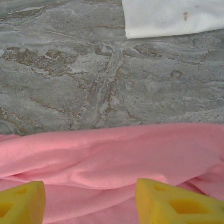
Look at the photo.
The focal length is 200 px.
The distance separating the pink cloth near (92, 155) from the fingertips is 134 mm.
